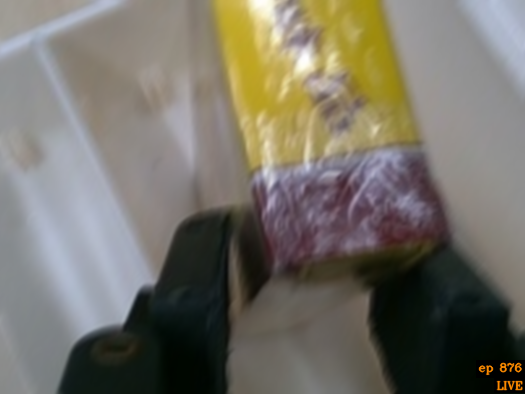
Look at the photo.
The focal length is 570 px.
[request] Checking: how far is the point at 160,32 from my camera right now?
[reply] About 17.8cm.
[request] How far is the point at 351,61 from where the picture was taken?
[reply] Roughly 7.3cm.
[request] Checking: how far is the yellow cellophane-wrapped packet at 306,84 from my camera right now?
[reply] Depth: 7.3cm.
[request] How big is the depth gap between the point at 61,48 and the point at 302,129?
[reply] About 9.0cm further away.
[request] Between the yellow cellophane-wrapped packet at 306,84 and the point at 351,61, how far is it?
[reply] That's roughly 0.7cm.
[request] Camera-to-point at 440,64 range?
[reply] 20.7cm or so.
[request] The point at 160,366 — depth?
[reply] The depth is 6.6cm.
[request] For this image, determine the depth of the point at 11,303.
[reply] That's 18.1cm.
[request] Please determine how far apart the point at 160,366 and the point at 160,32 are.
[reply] Somewhere around 13.5cm.
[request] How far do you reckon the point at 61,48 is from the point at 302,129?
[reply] About 11.5cm.
